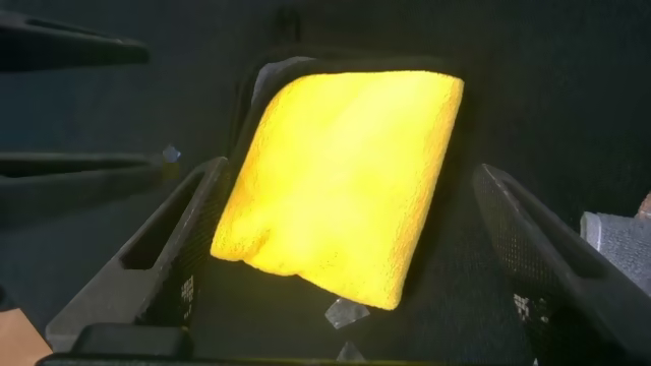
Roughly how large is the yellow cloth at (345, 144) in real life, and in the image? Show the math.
Actual size ≈ 12.6 cm
Endpoints: (304, 277), (368, 72)
Size in the image = √((368 − 304)² + (277 − 72)²) = 215 px
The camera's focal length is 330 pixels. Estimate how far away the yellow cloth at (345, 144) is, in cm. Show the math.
Distance = focal length × actual size / size in the image = 330 × 12.6 / 215 = 19.3 cm
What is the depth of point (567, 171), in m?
0.191
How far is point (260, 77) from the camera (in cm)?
20.9
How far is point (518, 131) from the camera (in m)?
0.202
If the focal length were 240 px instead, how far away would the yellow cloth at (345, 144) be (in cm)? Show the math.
Distance = focal length × actual size / size in the image = 240 × 12.6 / 215 = 14.1 cm
